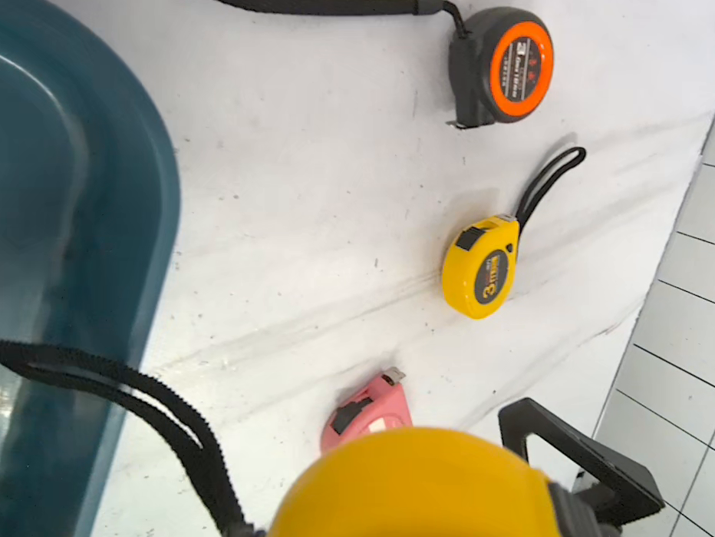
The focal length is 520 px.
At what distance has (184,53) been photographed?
0.677ft

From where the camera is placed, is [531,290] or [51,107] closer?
[51,107]

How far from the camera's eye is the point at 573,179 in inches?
15.49

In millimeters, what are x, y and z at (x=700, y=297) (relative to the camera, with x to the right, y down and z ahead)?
(396, 32, 559)

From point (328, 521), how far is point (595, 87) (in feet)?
1.258

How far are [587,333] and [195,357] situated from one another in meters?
0.399

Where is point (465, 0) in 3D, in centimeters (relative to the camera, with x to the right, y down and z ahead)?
(6.0, -13.6, 27.3)

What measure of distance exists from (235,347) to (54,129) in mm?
122

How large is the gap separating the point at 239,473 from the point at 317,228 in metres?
0.137

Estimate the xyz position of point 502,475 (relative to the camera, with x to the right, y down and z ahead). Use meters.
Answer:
(0.022, 0.029, 0.078)

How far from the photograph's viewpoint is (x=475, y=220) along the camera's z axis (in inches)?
13.37

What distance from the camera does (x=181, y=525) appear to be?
28.8 centimetres

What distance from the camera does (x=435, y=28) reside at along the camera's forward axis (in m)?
0.268

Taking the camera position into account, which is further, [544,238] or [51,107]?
[544,238]

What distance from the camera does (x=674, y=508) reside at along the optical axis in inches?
22.27

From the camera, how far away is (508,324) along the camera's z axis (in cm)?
40.8

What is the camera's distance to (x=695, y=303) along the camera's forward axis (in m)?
0.562

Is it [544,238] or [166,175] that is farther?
[544,238]

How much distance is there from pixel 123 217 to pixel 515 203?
26.5 cm

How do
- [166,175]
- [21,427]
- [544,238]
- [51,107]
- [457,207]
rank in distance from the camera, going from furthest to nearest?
[544,238], [457,207], [21,427], [51,107], [166,175]

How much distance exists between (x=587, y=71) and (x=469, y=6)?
0.132m

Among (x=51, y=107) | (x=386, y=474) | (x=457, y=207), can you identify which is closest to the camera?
(x=386, y=474)

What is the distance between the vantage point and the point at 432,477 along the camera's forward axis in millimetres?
75
